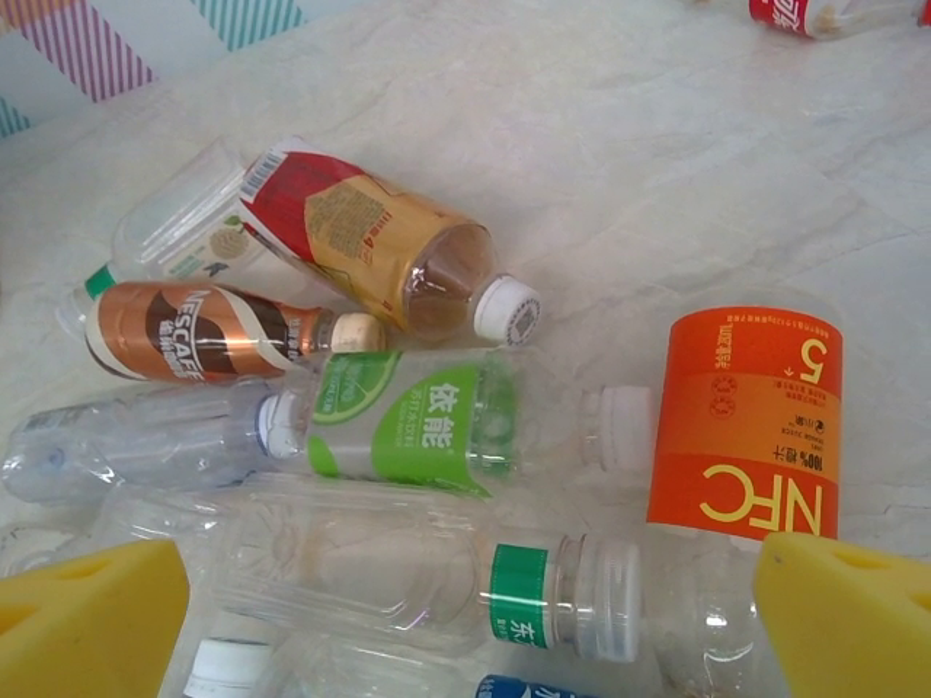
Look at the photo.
Which side of the coppery brown label at [185, 333] do I nudge, left or right, so it ends up closer to the middle of the image?
[1] left
[2] right
-> 1
Drawing a vertical divider line midway between the coppery brown label at [185, 333] and the white-capped bottle at [573, 595], which side of it is the coppery brown label at [185, 333] on, left or right?
[1] right
[2] left
-> 2
A robot must reject the incorrect claim about distance to the camera. Which does it reject: the coppery brown label at [185, 333] is nearer or the white-capped bottle at [573, 595] is nearer?
[1] the white-capped bottle is nearer
[2] the coppery brown label is nearer
-> 2
Sorting objects by depth in ascending order, with depth measured from the camera, which comes first, the coppery brown label at [185, 333] or the white-capped bottle at [573, 595]?
[1] the coppery brown label
[2] the white-capped bottle
-> 2
